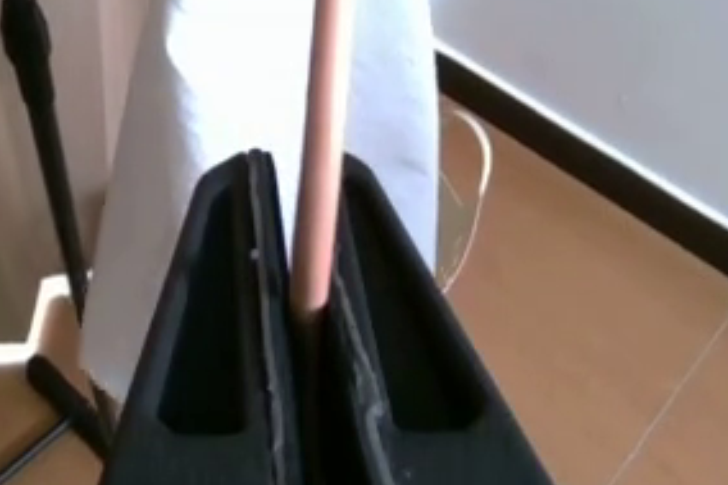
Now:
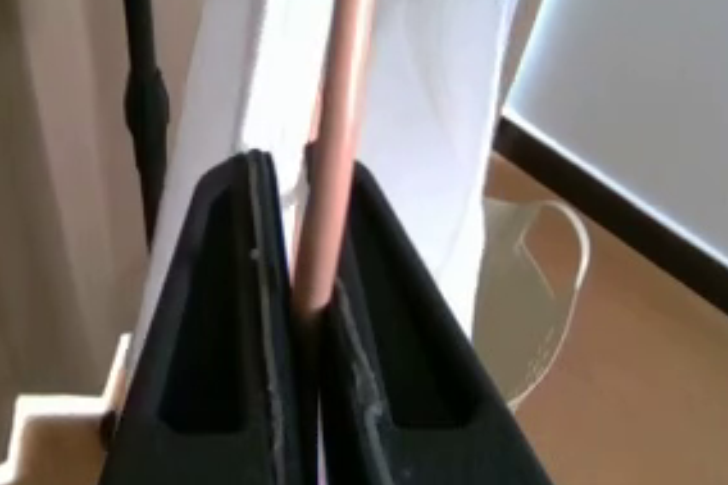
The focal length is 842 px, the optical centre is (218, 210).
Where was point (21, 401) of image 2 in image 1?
out of view
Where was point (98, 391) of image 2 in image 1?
[23, 337]
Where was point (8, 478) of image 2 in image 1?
out of view
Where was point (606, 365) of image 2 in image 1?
[515, 266]
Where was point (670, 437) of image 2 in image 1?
[577, 328]
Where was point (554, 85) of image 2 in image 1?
out of view
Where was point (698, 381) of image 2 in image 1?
[601, 273]
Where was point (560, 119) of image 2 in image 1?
[460, 29]
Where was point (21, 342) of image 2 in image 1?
out of view
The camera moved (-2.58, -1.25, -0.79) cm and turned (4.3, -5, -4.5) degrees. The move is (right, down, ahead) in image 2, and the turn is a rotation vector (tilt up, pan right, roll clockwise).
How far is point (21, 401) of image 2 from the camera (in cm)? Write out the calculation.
In image 1: out of view, so can't triangulate
Estimated depth ≈ 130.5 cm
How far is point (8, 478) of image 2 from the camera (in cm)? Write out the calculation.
In image 1: out of view, so can't triangulate
Estimated depth ≈ 126.0 cm
